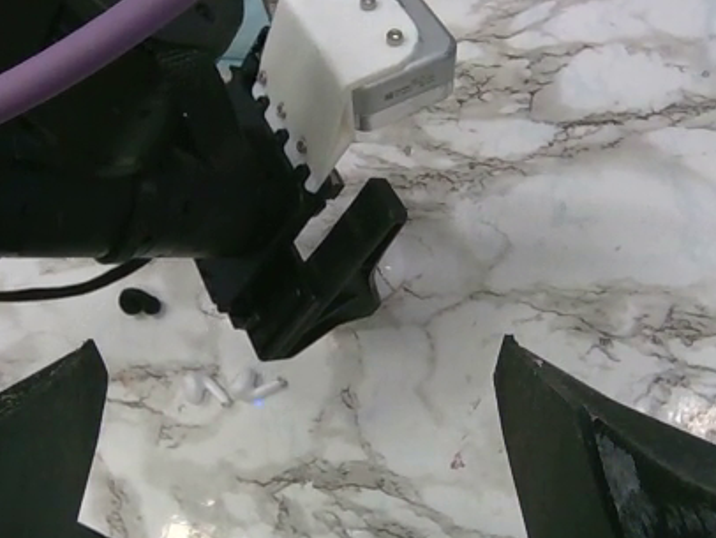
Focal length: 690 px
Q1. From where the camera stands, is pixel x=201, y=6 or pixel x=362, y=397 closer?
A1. pixel x=201, y=6

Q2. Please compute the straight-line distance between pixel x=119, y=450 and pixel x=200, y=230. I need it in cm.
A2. ~22.7 cm

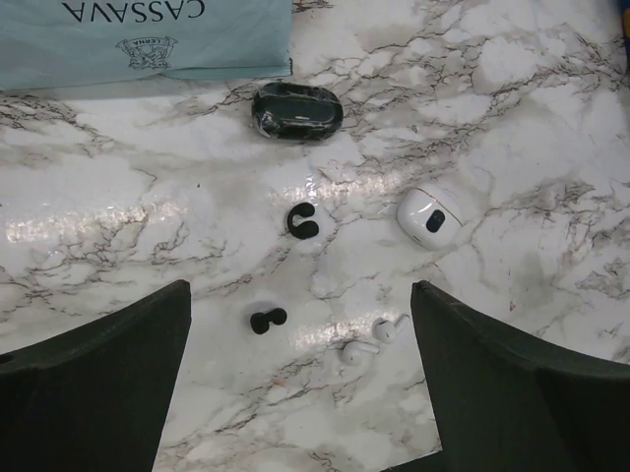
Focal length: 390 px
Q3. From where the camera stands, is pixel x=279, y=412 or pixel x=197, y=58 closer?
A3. pixel x=197, y=58

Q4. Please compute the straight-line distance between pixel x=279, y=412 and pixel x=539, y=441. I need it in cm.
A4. ~24.9 cm

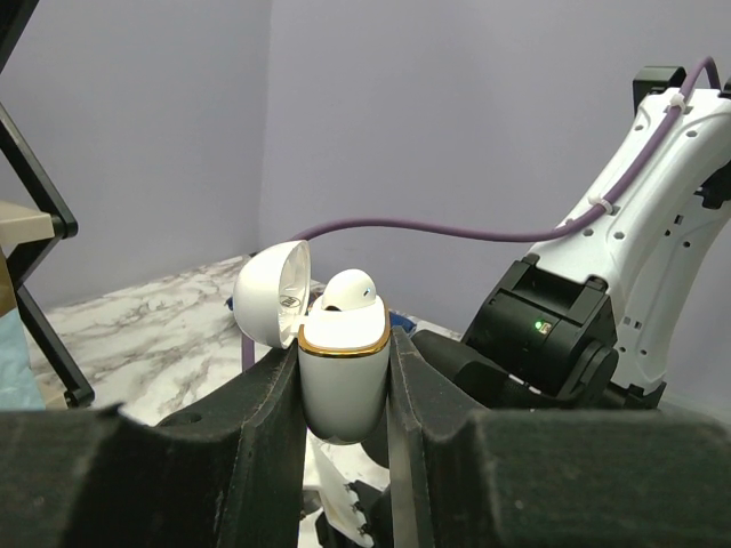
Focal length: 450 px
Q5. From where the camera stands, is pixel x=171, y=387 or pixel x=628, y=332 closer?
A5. pixel x=628, y=332

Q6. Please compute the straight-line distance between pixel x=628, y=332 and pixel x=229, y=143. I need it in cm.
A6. ~80.4 cm

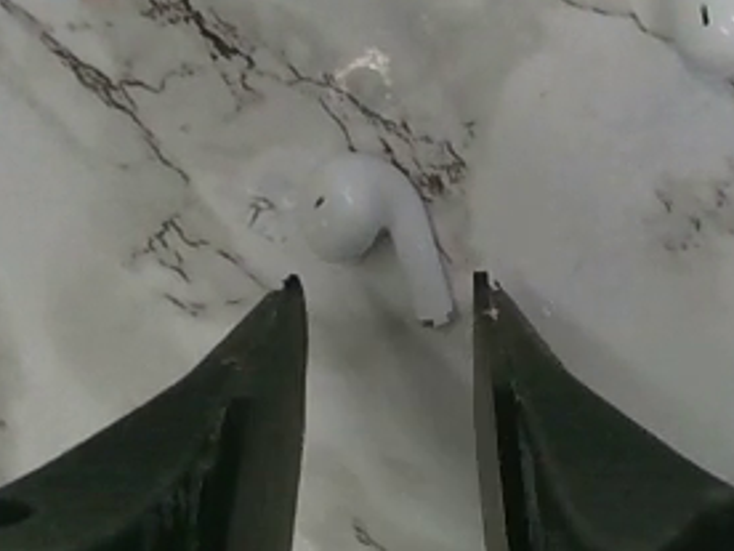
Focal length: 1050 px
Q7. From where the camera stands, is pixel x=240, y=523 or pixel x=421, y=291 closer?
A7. pixel x=240, y=523

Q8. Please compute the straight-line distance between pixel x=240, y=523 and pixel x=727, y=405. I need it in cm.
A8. ~9.1 cm

